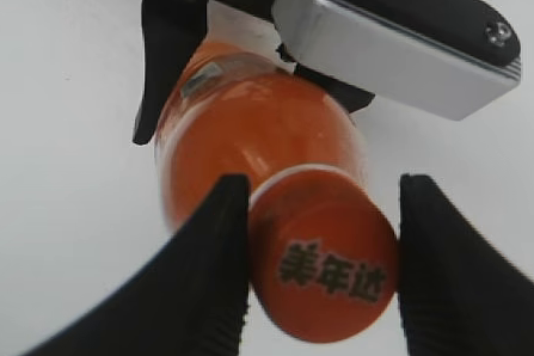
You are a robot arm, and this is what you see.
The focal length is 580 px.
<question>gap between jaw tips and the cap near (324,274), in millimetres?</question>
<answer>11 millimetres.</answer>
